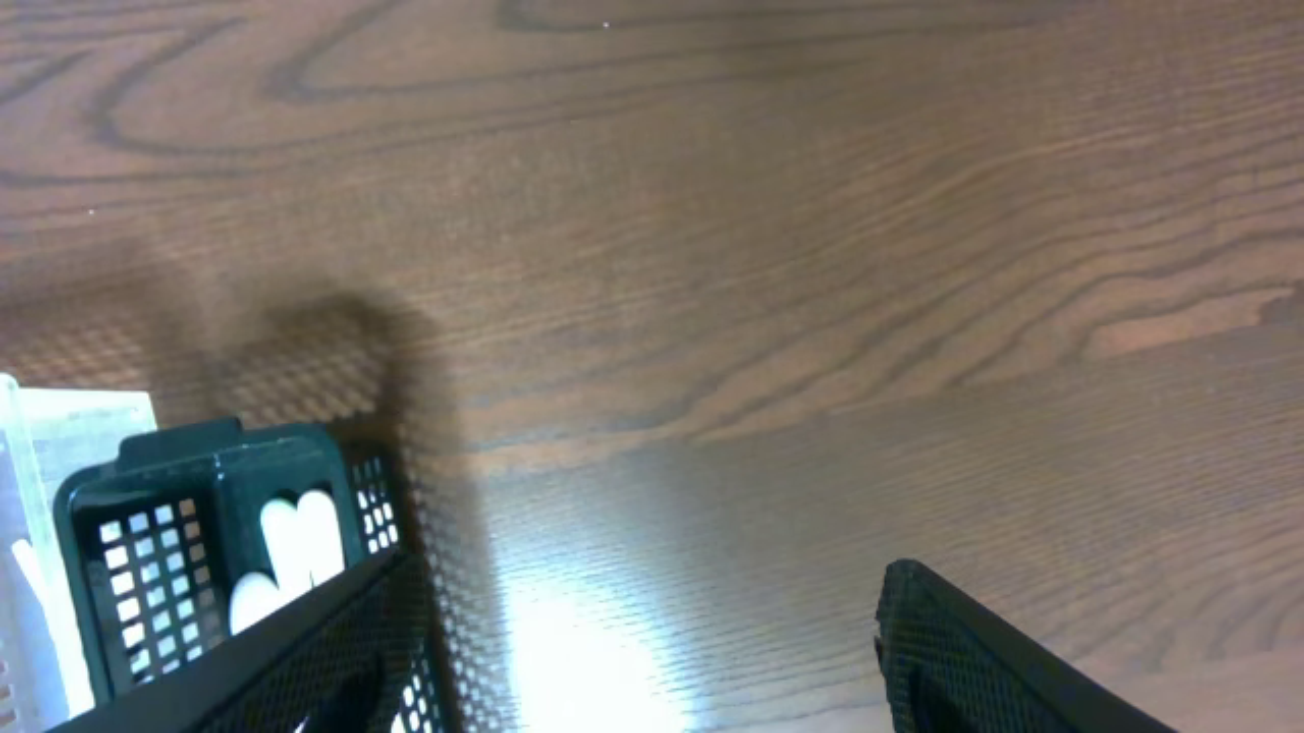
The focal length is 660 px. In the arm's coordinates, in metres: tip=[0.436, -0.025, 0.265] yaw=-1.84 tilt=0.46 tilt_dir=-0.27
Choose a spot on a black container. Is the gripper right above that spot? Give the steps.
Black container: pixel (155, 510)
Spot straight below the gripper: (648, 443)
Offset right in the image ~ -0.249 m
Offset up in the image ~ -0.031 m
Image right, in the arm's axes = (cos(yaw), sin(yaw)) = (cos(-1.84), sin(-1.84)) = (-0.266, -0.964)
Image up, in the arm's axes = (-sin(yaw), cos(yaw)) = (0.964, -0.266)
Move = offset right * image right + offset up * image up = -0.249 * (-0.266, -0.964) + (-0.031) * (0.964, -0.266) = (0.036, 0.248) m
New position = tip + move = (0.436, -0.025) + (0.036, 0.248) = (0.472, 0.223) m
Distance to move = sqrt(0.036**2 + 0.248**2) = 0.251 m
Lined up (within 0.02 m)? 0.251 >= 0.02, so no
